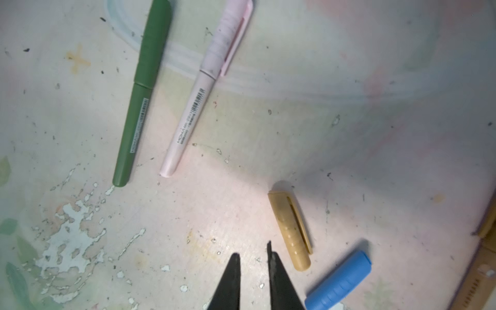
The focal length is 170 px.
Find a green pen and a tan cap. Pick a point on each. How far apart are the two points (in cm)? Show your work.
Green pen: at (161, 10), depth ≈ 12.4 cm
Tan cap: at (285, 209), depth ≈ 12.9 cm
Gap across the image ≈ 16.1 cm
Depth gap = 12.9 - 12.4 = 0.5 cm
Straight-line distance = sqrt(gap across the image^2 + depth gap^2) = sqrt(16.1^2 + 0.5^2) = 16.1 cm
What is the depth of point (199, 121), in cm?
13.9
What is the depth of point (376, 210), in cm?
12.7
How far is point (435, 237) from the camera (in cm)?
12.3
